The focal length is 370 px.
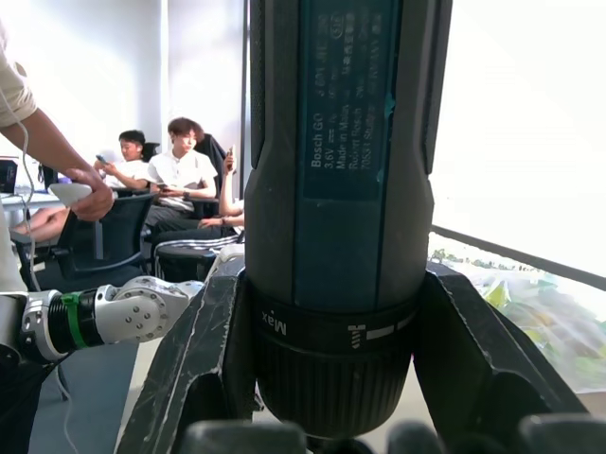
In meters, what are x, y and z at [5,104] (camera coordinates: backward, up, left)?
(-0.665, 0.219, 0.549)

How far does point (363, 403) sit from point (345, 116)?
5.9 cm

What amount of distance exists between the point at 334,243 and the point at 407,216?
1.4 cm

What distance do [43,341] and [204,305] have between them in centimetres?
40.0

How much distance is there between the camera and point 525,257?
958mm

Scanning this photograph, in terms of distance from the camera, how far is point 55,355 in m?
0.38

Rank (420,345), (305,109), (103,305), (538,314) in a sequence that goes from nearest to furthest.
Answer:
(305,109) < (420,345) < (103,305) < (538,314)

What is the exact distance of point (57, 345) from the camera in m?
0.37

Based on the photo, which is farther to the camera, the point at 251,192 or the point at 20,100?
the point at 20,100

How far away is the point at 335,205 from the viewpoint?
0.210 feet

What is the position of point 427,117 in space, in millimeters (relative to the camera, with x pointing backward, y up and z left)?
(-64, 19, -21)

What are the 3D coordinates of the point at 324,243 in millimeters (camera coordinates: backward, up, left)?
(-66, -3, -3)

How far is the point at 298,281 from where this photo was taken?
0.07 m

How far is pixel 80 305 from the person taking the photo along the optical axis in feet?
1.24

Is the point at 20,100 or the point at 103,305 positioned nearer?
the point at 103,305

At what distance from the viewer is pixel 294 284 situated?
6.9 centimetres

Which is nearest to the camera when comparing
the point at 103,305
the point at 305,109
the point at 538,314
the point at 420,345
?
the point at 305,109

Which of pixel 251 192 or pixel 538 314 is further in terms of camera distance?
pixel 538 314

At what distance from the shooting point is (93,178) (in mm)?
755

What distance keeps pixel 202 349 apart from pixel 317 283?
0.02m

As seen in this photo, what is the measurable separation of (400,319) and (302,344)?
2.0 centimetres

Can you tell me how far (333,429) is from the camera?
81 mm
